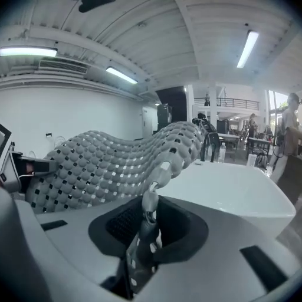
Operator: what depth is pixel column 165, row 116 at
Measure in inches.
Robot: Depth: 140.8 inches.
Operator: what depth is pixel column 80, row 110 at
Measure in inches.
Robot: Depth: 90.6 inches.
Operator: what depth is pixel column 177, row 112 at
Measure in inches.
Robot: Depth: 148.6 inches.
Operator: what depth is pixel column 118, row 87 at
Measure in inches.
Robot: Depth: 121.5 inches.
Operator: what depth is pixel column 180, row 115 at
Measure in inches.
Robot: Depth: 148.3 inches.
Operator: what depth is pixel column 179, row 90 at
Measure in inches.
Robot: Depth: 128.6 inches.
